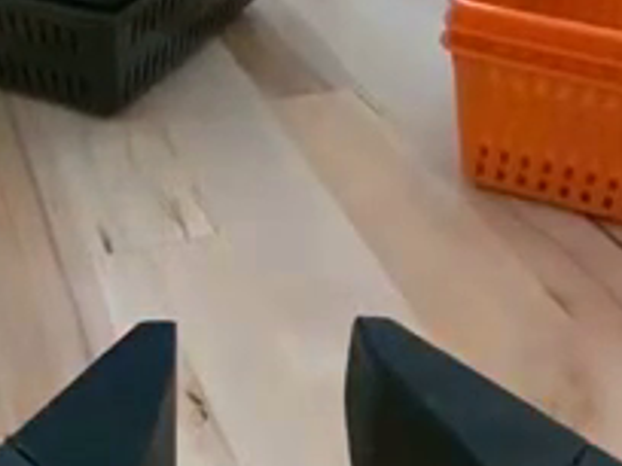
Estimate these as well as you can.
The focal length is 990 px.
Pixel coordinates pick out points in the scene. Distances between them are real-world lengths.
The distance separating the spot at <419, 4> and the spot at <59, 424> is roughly 17.0 inches.
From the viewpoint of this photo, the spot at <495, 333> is 11.9 inches away.
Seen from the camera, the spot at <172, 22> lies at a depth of 15.3 inches.
